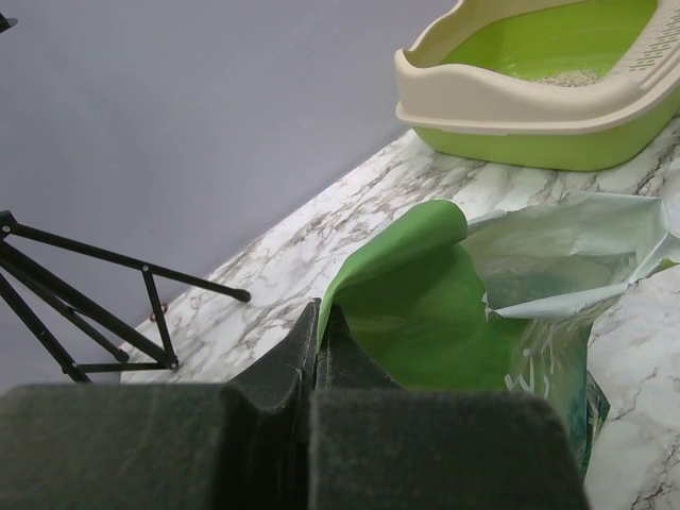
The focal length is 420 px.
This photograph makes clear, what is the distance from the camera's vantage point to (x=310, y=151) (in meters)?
0.722

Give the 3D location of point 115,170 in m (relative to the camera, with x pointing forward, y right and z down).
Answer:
(0.629, -0.347, -0.137)

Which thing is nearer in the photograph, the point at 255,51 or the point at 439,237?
the point at 439,237

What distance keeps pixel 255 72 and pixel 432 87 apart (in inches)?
10.77

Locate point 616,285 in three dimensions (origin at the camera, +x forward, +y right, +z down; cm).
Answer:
(17.0, 11.3, 1.0)

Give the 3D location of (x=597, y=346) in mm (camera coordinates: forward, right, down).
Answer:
(347, 215, 73)

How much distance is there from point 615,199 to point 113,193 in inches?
26.41

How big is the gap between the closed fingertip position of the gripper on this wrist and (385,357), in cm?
2.7

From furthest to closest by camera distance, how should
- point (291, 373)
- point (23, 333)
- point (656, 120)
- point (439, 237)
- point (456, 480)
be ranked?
point (23, 333), point (656, 120), point (439, 237), point (291, 373), point (456, 480)

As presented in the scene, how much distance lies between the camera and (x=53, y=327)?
2.157 ft

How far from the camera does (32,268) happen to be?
469 millimetres

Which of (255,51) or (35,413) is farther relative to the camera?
(255,51)

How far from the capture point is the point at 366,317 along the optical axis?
5.69 inches

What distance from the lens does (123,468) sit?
30 mm

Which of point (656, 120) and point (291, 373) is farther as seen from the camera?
point (656, 120)

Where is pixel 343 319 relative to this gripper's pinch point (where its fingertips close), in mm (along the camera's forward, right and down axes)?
(-22, 7, -1)

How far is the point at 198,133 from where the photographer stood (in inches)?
25.34

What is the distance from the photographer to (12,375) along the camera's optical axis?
541 millimetres

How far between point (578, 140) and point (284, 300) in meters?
0.414

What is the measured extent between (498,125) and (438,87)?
0.319 ft

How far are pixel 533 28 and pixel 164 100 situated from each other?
0.575 metres

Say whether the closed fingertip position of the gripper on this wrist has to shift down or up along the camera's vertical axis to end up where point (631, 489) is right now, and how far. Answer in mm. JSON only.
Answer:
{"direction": "down", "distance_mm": 136}

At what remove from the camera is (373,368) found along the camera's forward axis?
0.088 meters

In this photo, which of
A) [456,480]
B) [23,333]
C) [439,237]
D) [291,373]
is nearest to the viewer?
[456,480]

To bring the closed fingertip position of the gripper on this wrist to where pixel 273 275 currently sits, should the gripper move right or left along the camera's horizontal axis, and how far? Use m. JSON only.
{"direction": "left", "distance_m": 0.102}

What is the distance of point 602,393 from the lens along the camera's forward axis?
32.0 centimetres

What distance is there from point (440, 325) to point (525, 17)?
0.677 m
